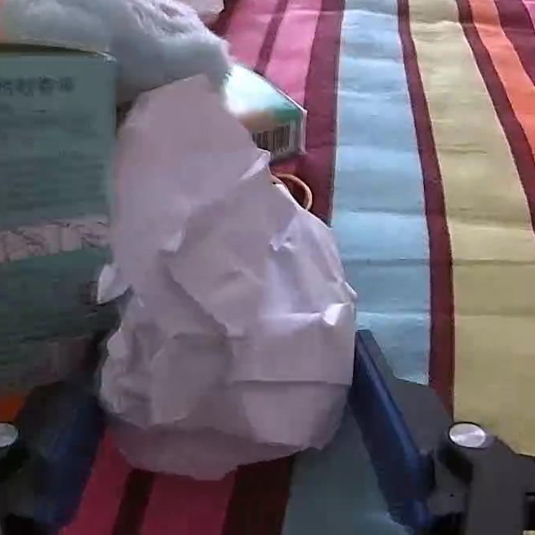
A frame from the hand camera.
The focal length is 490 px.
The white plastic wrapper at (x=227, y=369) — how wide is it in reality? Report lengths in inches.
It's about 2.2 in across.

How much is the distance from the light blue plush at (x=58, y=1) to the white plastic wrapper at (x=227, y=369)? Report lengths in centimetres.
10.3 cm

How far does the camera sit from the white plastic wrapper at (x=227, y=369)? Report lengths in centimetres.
9.4 cm.

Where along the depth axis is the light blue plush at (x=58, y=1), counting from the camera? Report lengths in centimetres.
11.8 cm.

